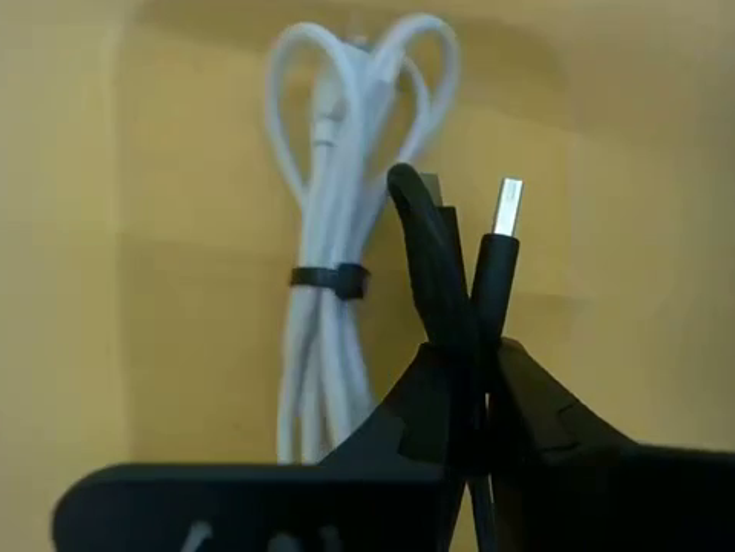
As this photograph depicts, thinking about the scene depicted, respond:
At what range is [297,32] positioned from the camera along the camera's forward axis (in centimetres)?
10.9

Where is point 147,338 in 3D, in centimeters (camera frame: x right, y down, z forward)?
(-4.7, 1.3, 10.8)

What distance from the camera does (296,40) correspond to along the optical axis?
11.1 cm

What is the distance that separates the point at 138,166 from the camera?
10.7cm

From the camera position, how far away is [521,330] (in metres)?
0.127

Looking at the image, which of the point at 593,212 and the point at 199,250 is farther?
the point at 593,212

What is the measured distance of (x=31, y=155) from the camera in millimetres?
103

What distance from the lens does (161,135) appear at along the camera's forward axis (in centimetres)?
10.8

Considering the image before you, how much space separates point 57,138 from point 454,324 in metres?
0.089

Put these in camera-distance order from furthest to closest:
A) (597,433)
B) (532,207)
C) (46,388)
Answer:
(532,207), (46,388), (597,433)

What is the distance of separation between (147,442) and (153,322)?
1.01 inches

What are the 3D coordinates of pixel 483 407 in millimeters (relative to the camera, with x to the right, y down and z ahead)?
(18, 20, 75)

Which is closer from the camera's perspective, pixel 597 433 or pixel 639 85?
pixel 597 433

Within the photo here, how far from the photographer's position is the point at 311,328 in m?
0.106

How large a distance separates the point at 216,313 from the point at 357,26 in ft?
0.243

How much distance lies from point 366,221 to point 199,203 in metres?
0.036

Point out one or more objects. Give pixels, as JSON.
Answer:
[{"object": "white bundled cable", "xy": [331, 276]}, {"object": "thin black looped USB-C cable", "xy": [449, 261]}]

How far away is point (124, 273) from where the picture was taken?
4.21 inches
